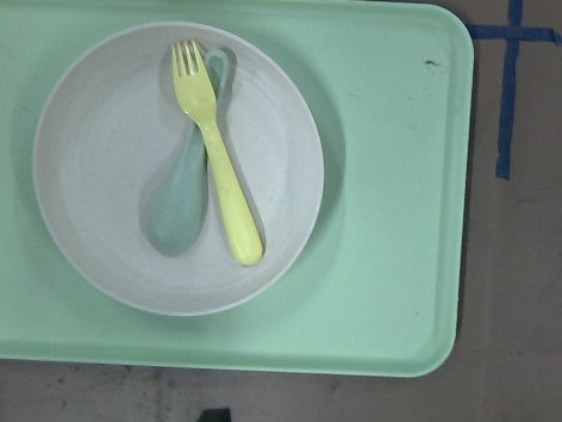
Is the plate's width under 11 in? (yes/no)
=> Yes
